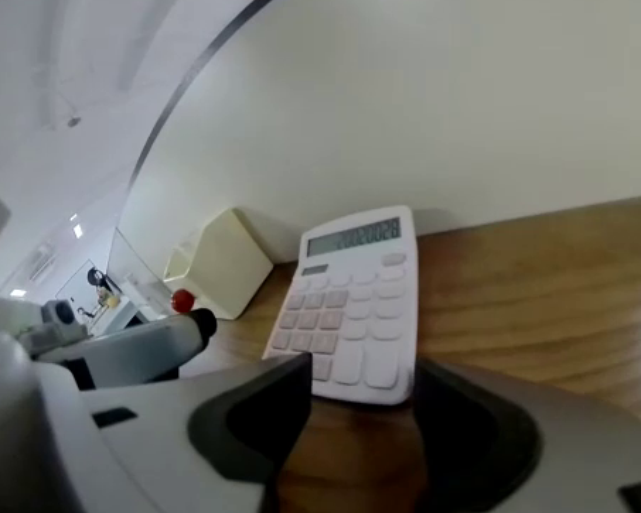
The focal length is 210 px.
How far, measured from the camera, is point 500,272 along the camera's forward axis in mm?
121

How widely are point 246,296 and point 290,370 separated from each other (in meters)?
0.21

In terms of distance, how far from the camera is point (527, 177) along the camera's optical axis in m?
0.12

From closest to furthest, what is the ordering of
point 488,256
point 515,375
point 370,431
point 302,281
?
1. point 515,375
2. point 370,431
3. point 488,256
4. point 302,281

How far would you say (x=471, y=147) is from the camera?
4.96 inches

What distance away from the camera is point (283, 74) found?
14.8cm

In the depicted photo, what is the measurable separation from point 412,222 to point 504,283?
8.4cm

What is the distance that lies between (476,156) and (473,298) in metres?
0.11

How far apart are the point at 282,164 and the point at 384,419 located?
22.5 centimetres

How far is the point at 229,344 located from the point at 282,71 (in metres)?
0.27

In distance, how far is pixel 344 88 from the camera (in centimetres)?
13.9

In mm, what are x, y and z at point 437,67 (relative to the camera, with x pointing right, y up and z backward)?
(75, 132, -102)

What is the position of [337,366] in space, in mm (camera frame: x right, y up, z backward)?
(9, -70, -128)

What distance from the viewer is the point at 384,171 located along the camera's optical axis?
0.561 feet

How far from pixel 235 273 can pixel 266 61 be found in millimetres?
230

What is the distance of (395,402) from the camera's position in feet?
0.31

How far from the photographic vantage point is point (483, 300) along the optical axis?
0.12 metres

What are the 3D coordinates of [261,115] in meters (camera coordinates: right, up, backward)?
(-0.060, 0.133, -0.181)

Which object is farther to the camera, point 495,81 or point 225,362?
point 225,362

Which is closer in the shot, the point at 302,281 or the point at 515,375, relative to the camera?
the point at 515,375

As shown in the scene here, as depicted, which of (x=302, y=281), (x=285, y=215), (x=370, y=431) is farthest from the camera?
(x=285, y=215)

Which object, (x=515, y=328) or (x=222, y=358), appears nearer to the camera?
(x=515, y=328)

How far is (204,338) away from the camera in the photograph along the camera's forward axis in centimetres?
11.5
